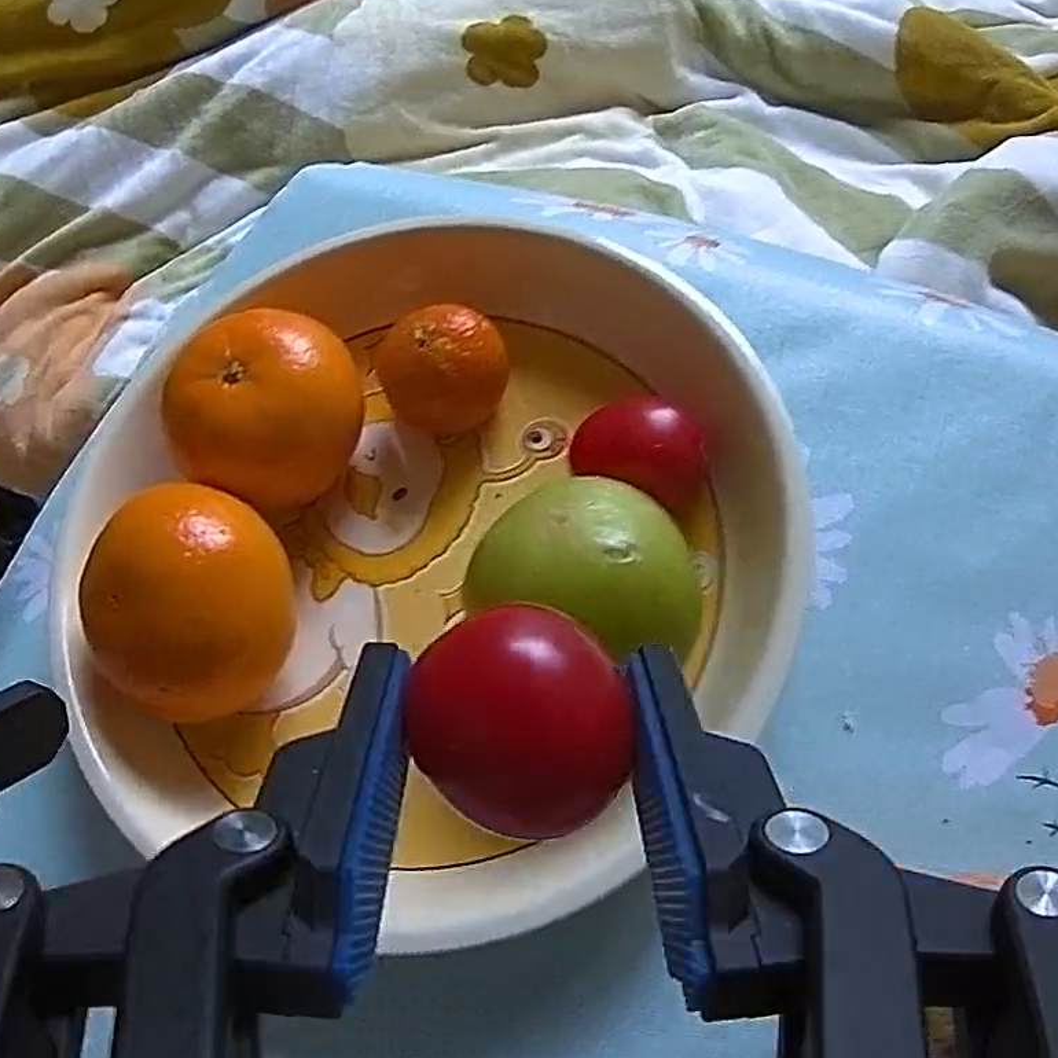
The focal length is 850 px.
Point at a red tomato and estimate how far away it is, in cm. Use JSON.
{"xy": [511, 702], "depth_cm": 10.0}
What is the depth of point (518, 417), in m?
0.24
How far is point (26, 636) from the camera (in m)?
0.24
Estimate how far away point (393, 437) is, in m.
0.25
